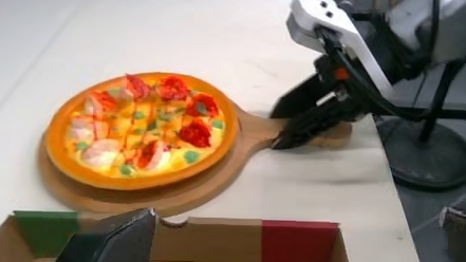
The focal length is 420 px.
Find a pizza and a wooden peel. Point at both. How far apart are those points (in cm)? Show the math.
Pizza: at (138, 126), depth ~ 36.0 cm
Wooden peel: at (175, 198), depth ~ 32.9 cm
Offset in the image plane ~ 7.2 cm
Depth offset = 36.0 - 32.9 = 3.1 cm
Distance = sqrt(offset in the image plane**2 + depth offset**2) = sqrt(7.2**2 + 3.1**2) = 7.8 cm
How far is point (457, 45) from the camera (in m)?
0.320
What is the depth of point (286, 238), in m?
0.268
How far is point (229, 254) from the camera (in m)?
0.281
